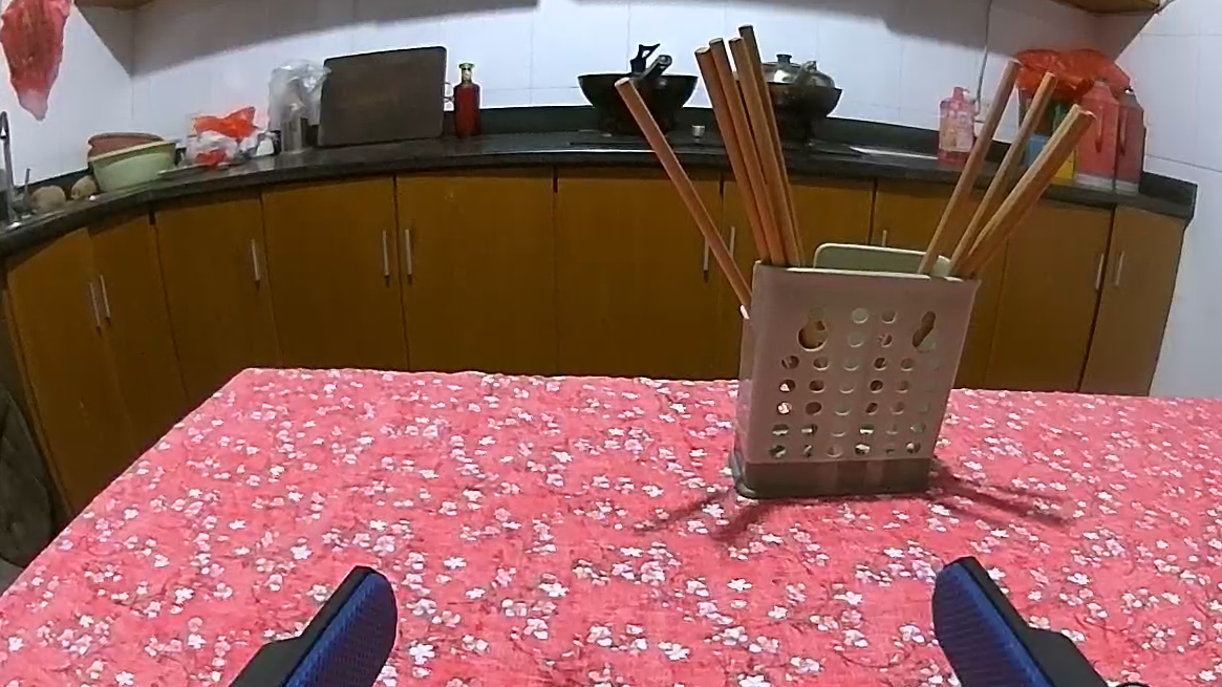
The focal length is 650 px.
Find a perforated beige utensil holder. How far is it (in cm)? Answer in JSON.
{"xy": [851, 342], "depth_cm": 34.9}
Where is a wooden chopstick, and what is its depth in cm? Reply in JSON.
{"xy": [658, 144], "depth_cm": 28.6}
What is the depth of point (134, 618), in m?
0.230
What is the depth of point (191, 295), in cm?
137.9
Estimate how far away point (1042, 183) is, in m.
0.292
